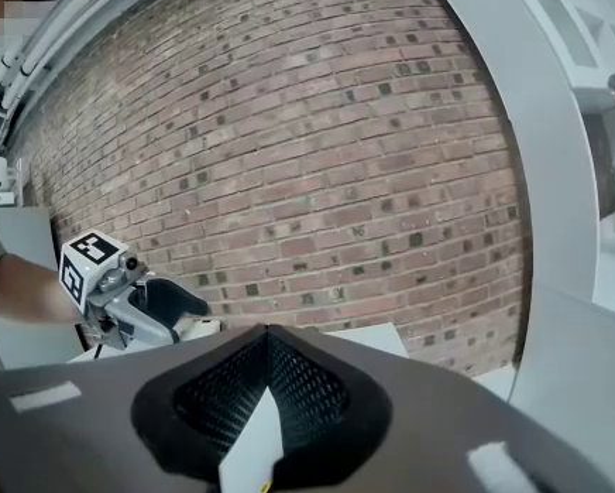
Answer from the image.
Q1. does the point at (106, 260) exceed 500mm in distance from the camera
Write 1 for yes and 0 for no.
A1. 0

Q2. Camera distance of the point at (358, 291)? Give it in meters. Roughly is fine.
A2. 0.67m

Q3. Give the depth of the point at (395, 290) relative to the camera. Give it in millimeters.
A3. 658mm

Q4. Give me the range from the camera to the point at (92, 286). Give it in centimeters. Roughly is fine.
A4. 17cm

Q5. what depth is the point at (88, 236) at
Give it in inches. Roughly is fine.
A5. 8in

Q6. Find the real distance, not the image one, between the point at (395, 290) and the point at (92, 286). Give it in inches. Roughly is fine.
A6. 28in

